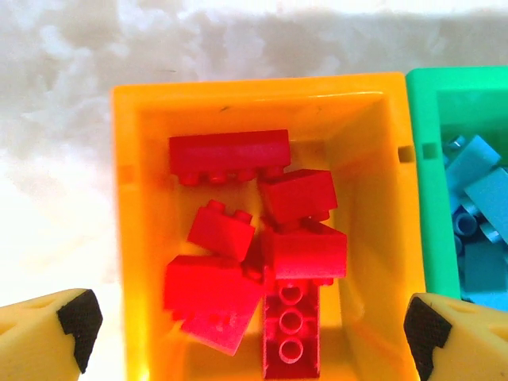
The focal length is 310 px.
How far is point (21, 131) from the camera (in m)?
0.192
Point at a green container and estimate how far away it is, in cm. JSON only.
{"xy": [454, 101], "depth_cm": 14.0}
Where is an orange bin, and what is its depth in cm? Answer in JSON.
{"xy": [348, 126], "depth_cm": 16.4}
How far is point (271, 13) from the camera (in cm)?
20.6
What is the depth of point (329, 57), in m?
0.207
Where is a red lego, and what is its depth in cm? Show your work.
Position in the image: (217, 158)
Endpoints: (170, 162), (290, 153)
Span in pixels = √((290 - 170)² + (162 - 153)²) = 120 px
True span ≈ 6.0 cm
Distance = focal length × true span / span in pixels = 310 × 6.0 / 120 = 15.5 cm
